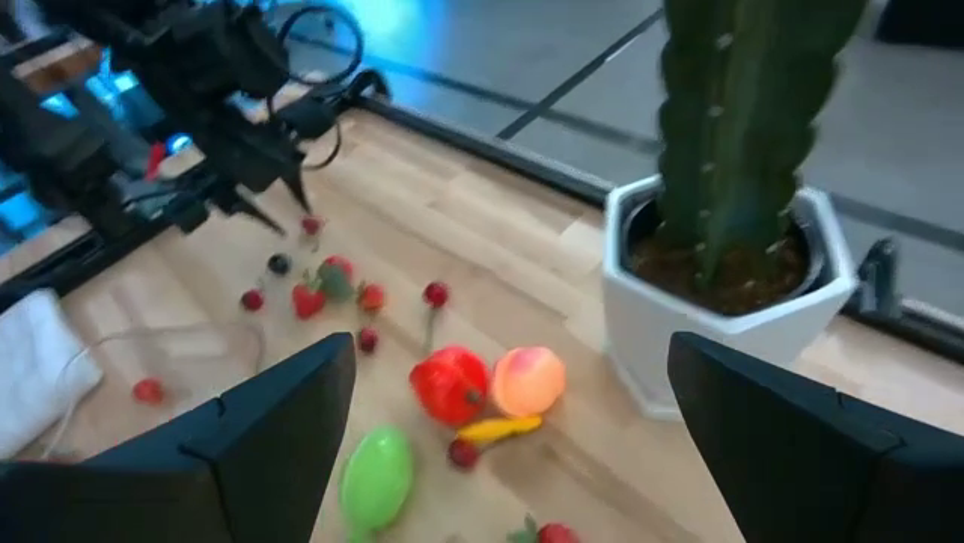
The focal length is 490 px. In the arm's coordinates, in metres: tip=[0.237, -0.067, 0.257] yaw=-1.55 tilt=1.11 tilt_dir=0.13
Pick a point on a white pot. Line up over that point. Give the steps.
White pot: pixel (648, 314)
Where the gripper would land: below the image
Error right in the image ~ 0.056 m
Error up in the image ~ 0.112 m
Image right, in the arm's axes = (cos(yaw), sin(yaw)) = (cos(-1.55), sin(-1.55)) = (0.021, -1.000)
Image up, in the arm's axes = (-sin(yaw), cos(yaw)) = (1.000, 0.021)
Move = error right * image right + error up * image up = 0.056 * (0.021, -1.000) + 0.112 * (1.000, 0.021) = (0.113, -0.054) m
Goal = tip + move = (0.237, -0.067) + (0.113, -0.054) = (0.350, -0.121) m
Distance to move = sqrt(0.113**2 + (-0.054)**2) = 0.125 m
Lined up already (within 0.02 m)? 0.125 >= 0.02, so no
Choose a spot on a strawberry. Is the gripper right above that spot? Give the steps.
Strawberry: pixel (306, 296)
Where the gripper would land: below the image
Error right in the image ~ -0.241 m
Error up in the image ~ 0.248 m
Image right, in the arm's axes = (cos(yaw), sin(yaw)) = (cos(-1.55), sin(-1.55)) = (0.021, -1.000)
Image up, in the arm's axes = (-sin(yaw), cos(yaw)) = (1.000, 0.021)
Move = error right * image right + error up * image up = -0.241 * (0.021, -1.000) + 0.248 * (1.000, 0.021) = (0.243, 0.246) m
Goal = tip + move = (0.237, -0.067) + (0.243, 0.246) = (0.480, 0.179) m
Distance to move = sqrt(0.243**2 + 0.246**2) = 0.346 m
Lined up (within 0.02 m)? 0.346 >= 0.02, so no
